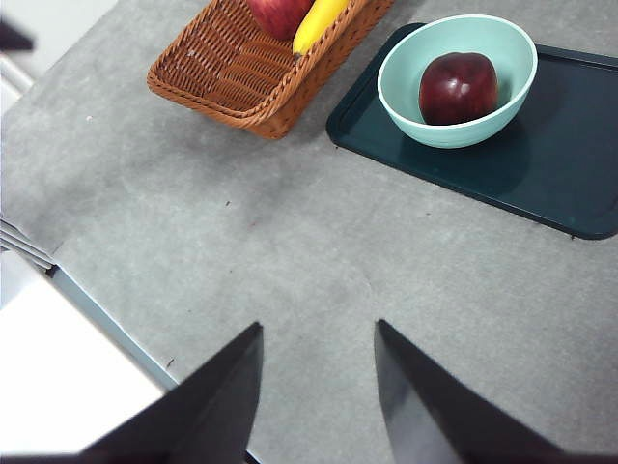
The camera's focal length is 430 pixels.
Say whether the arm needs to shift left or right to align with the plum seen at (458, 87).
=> right
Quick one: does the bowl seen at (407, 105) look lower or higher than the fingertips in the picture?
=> higher
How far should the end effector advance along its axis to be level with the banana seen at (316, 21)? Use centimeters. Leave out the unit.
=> 38
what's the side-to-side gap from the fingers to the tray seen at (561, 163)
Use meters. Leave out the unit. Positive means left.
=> -0.19
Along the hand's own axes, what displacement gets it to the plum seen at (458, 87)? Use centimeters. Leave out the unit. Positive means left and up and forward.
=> [-11, 5, 25]
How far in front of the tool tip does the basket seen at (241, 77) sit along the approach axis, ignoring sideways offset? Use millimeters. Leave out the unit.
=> 434
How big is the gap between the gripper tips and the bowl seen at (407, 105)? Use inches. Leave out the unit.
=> 12
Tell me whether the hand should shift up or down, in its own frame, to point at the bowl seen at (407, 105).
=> up
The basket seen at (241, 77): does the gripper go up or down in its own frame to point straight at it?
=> up
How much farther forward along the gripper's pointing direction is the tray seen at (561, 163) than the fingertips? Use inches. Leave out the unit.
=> 9
